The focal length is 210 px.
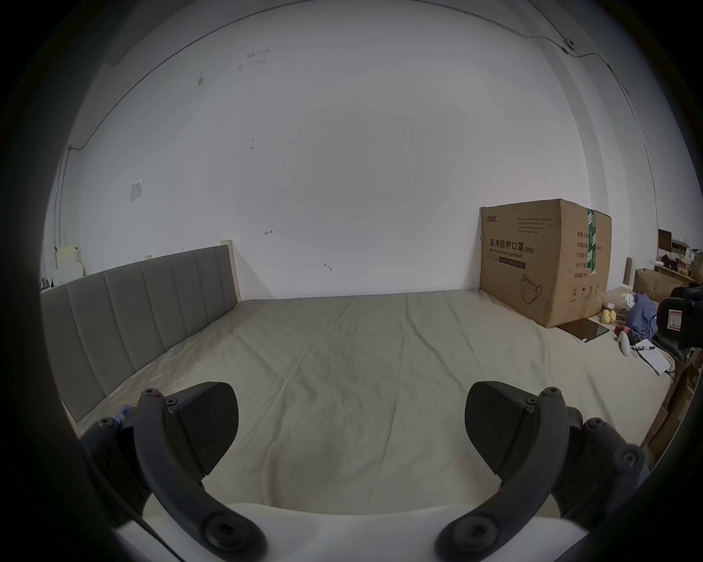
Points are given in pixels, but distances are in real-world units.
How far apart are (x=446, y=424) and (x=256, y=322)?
801 millimetres

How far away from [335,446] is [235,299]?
1.07 m

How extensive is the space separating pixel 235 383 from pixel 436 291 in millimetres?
1045

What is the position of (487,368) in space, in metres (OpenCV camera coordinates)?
(0.351, 0.225, 0.434)

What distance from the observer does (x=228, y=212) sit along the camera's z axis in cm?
106.8

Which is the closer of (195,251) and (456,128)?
(195,251)

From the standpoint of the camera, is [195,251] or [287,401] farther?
[195,251]

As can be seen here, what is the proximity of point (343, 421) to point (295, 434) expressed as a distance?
9.4cm

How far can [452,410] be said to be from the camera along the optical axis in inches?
13.14

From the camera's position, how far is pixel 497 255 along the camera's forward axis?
0.92 m

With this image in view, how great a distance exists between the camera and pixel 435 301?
0.95 m

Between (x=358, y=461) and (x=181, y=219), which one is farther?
(x=181, y=219)

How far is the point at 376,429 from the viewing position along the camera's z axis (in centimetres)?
31.9

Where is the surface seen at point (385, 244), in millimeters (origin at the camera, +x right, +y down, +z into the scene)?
(178, -202, 1099)

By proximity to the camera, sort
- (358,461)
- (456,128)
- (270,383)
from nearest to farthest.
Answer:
(358,461), (270,383), (456,128)

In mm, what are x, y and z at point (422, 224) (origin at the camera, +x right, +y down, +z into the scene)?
(384, -315, 1068)

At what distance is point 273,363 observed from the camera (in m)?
0.54

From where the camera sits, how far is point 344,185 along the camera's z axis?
103.1 centimetres

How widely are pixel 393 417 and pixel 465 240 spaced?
1065 millimetres

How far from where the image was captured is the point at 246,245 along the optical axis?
1.12 m

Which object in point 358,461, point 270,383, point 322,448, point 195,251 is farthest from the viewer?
point 195,251

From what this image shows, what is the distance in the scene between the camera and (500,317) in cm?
70.2

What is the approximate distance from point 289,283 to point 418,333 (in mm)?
789
